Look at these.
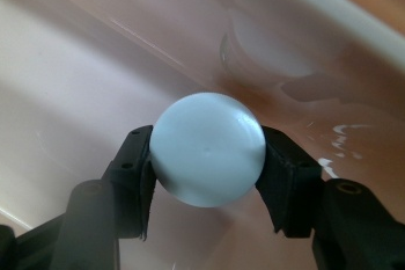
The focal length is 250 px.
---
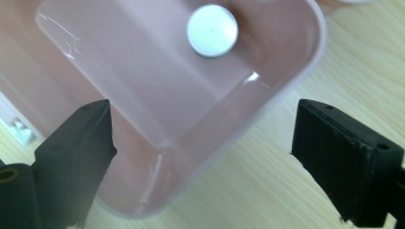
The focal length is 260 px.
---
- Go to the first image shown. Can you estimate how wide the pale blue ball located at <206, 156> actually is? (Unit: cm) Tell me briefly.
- 3.9 cm wide.
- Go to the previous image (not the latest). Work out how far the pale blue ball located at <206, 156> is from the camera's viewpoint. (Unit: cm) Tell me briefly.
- Roughly 8.5 cm from the viewpoint.
